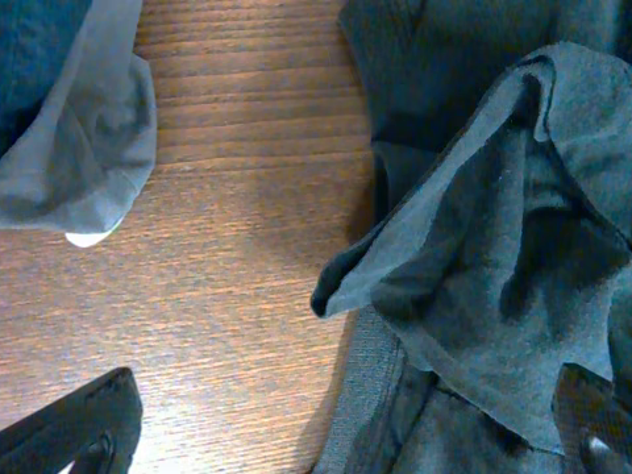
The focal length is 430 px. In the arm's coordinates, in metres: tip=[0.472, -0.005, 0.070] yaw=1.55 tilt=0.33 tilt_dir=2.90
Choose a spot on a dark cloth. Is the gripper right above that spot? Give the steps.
Dark cloth: pixel (566, 244)
Going straight down, the gripper lands at: (334, 307)
Error right in the image ≈ 0.087 m
Error up in the image ≈ 0.024 m
Image right, in the arm's axes = (cos(yaw), sin(yaw)) = (cos(1.55), sin(1.55)) = (0.021, 1.000)
Image up, in the arm's axes = (-sin(yaw), cos(yaw)) = (-1.000, 0.021)
Move = error right × image right + error up × image up = 0.087 × (0.021, 1.000) + 0.024 × (-1.000, 0.021) = (-0.022, 0.088) m
Goal = tip + move = (0.472, -0.005) + (-0.022, 0.088) = (0.450, 0.083) m
Distance to move = √((-0.022)² + 0.088²) = 0.091 m
Lined up (within 0.02 m)? 0.091 ≥ 0.02, so no
